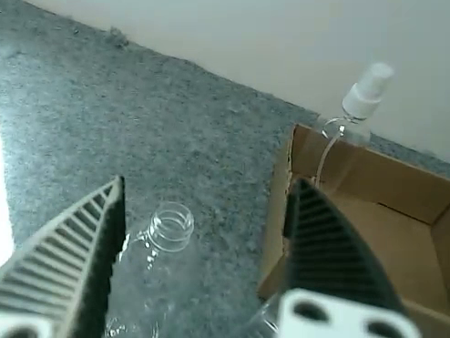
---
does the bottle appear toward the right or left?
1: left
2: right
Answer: 2: right
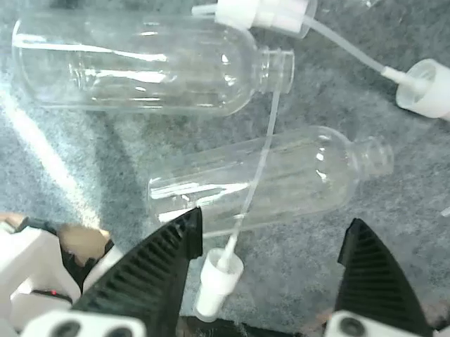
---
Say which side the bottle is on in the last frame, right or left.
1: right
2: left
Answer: 2: left
